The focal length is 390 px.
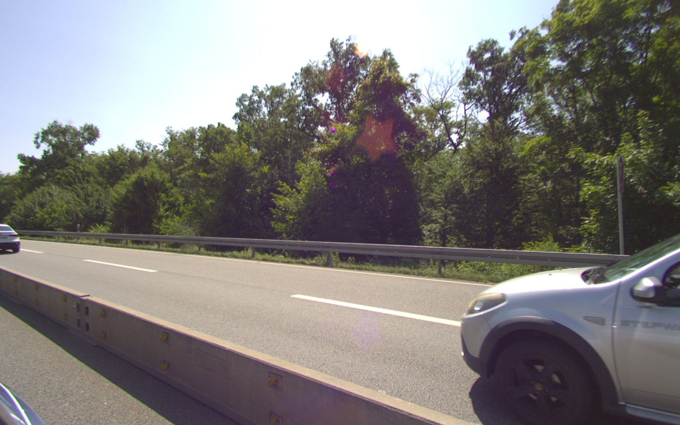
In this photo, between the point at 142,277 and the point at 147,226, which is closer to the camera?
the point at 142,277

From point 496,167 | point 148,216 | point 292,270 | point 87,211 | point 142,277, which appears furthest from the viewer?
point 87,211

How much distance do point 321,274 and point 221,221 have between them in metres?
14.8

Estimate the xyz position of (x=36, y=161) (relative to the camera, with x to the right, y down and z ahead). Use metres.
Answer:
(-48.27, -7.92, 60.12)

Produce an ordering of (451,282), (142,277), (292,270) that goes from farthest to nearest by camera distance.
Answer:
(292,270)
(142,277)
(451,282)

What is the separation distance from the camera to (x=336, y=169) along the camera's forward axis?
59.5ft

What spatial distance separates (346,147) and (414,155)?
3.80 metres

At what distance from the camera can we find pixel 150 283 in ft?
31.7

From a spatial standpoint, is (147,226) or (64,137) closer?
(147,226)

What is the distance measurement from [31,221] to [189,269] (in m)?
40.3

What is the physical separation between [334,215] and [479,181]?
456 inches

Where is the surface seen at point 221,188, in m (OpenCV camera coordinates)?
(-8.47, -1.68, 27.41)

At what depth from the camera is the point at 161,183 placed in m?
31.0

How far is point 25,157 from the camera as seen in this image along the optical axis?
6046 cm

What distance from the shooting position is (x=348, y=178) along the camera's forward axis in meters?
18.4

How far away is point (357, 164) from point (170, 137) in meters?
38.4

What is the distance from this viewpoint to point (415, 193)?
2041cm

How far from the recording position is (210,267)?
13.1m

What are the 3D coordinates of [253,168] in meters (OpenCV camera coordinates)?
(-5.68, -2.82, 25.20)

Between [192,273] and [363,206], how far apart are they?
9.48 m

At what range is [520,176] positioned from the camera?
22.9 metres

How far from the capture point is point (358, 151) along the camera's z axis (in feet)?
61.5

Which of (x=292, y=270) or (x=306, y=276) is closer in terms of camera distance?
(x=306, y=276)
